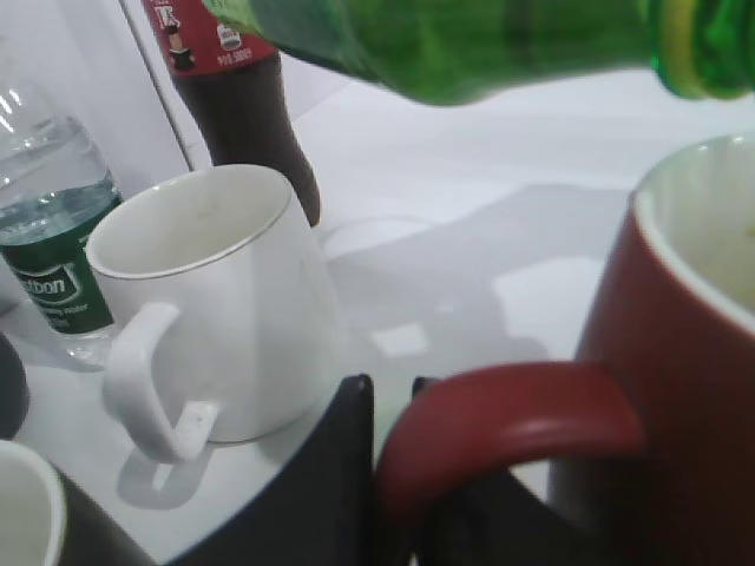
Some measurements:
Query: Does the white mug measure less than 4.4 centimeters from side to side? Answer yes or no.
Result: No.
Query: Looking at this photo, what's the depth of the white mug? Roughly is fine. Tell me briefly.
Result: Roughly 20 centimeters from the viewpoint.
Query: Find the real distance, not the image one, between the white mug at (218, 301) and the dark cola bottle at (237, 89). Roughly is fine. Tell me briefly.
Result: 13 centimeters
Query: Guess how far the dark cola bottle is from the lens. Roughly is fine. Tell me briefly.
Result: Around 29 centimeters.
